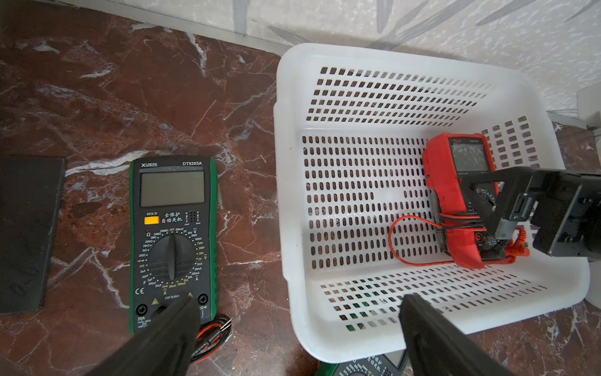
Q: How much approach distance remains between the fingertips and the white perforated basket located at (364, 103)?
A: Approx. 23.5 centimetres
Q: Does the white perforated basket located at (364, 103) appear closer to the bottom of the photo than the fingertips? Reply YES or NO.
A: NO
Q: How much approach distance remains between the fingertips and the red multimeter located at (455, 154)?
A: Approx. 21.7 centimetres
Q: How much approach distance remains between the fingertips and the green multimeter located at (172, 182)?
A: Approx. 14.8 centimetres
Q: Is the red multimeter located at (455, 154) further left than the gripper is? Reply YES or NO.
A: NO
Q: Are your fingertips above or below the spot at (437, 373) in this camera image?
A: Above
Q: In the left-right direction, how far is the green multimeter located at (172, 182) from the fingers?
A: Left by 14.0 centimetres
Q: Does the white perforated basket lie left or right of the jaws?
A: Right
